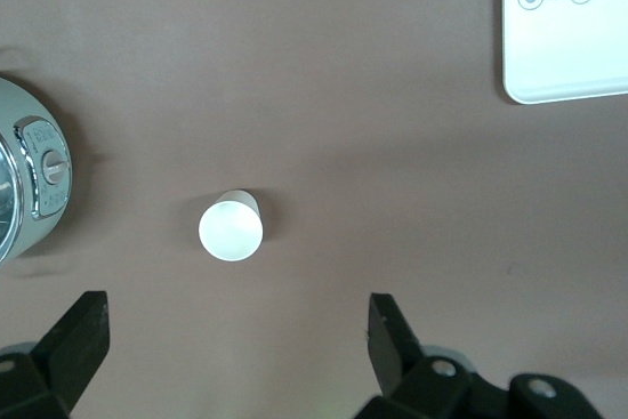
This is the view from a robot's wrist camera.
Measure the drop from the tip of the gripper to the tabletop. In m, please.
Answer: 0.437
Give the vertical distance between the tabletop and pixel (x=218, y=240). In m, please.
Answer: 0.090
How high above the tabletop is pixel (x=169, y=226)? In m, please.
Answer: 0.000
